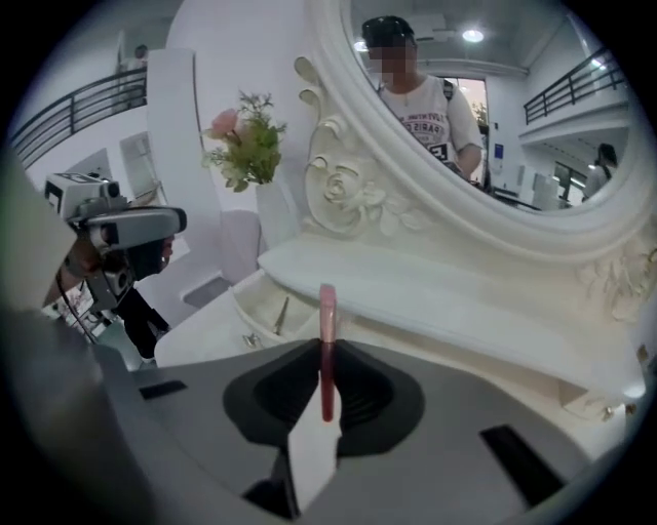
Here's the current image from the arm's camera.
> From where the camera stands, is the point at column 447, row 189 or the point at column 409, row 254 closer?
The point at column 447, row 189
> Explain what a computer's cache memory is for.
Cache memory keeps frequently used data close to the processor so it can be accessed quickly.
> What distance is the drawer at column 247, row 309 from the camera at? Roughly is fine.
10 inches
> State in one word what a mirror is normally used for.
reflection
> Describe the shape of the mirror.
oval with a curved frame
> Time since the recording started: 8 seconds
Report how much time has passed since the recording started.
8 seconds have passed since the recording started.
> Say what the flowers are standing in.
a white vase
